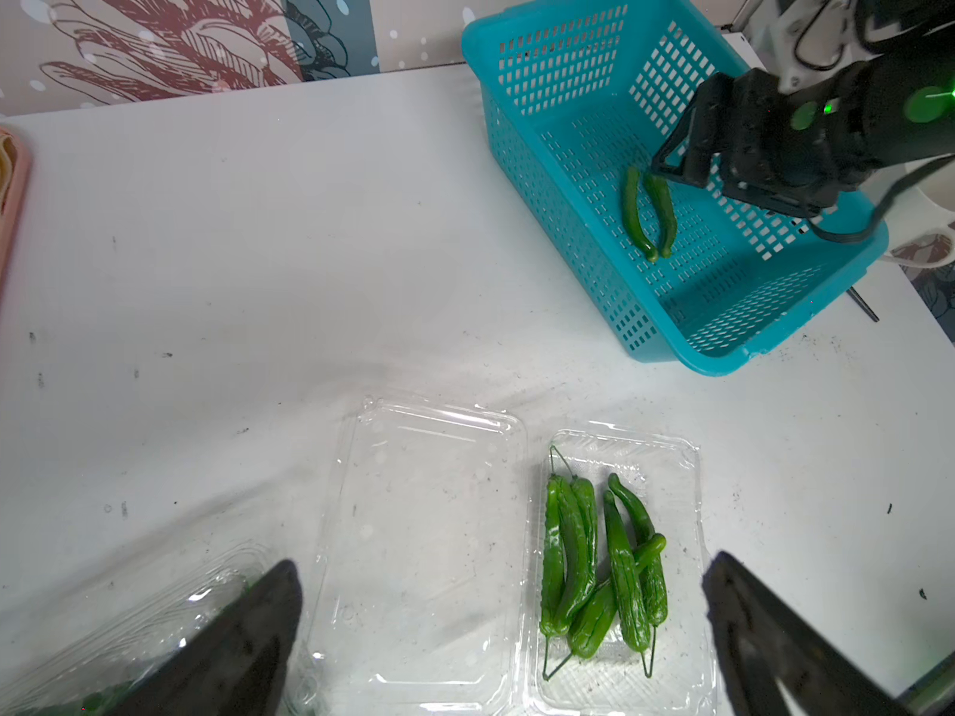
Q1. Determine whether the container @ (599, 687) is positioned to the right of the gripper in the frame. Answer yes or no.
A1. Yes

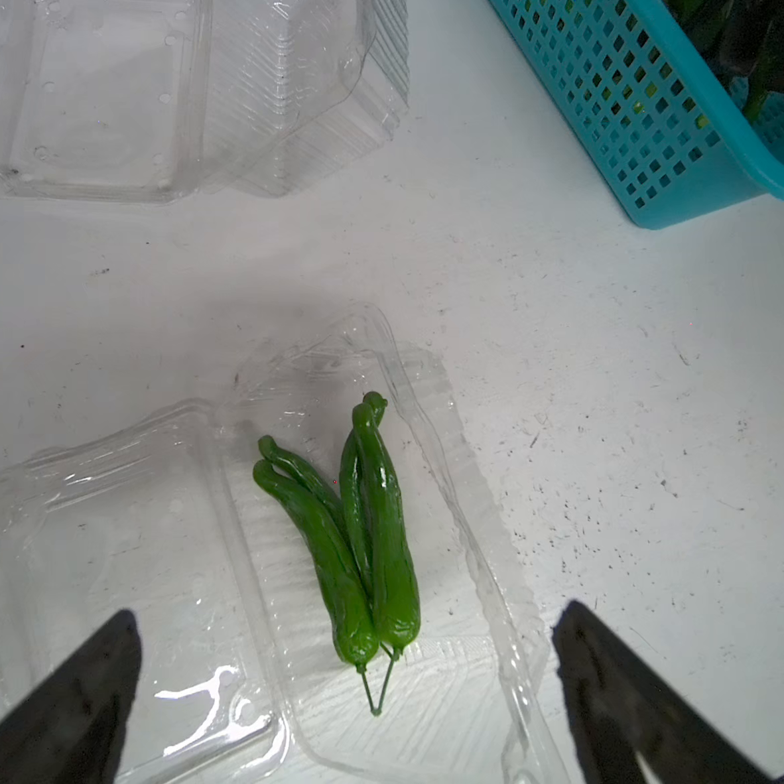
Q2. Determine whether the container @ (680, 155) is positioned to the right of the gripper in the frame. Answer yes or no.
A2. Yes

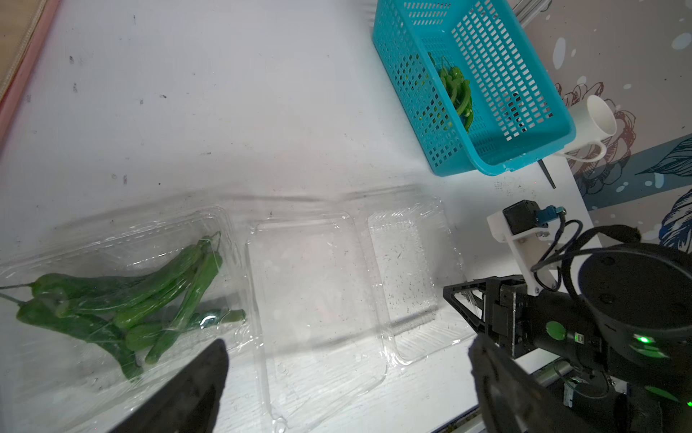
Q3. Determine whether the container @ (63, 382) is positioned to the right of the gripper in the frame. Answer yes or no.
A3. No

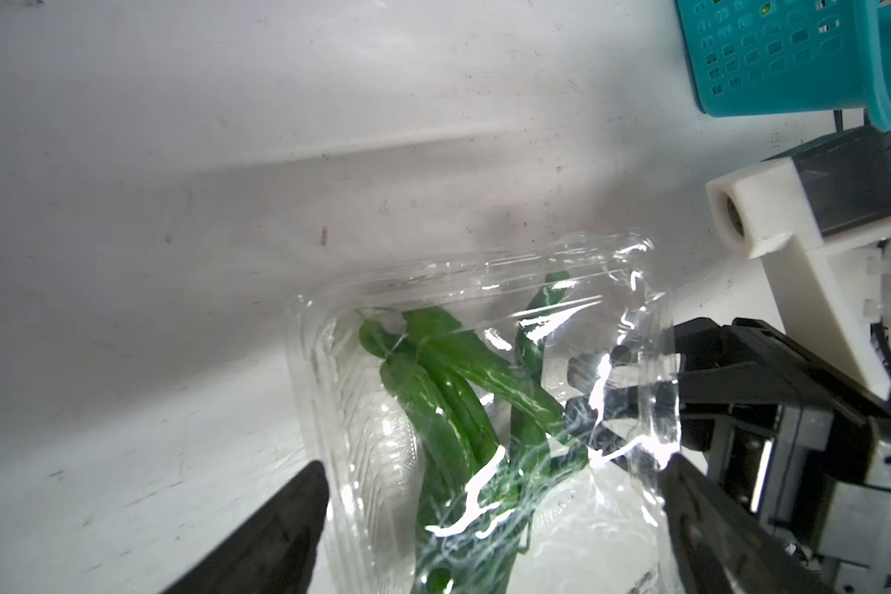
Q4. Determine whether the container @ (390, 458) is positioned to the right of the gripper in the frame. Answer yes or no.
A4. No

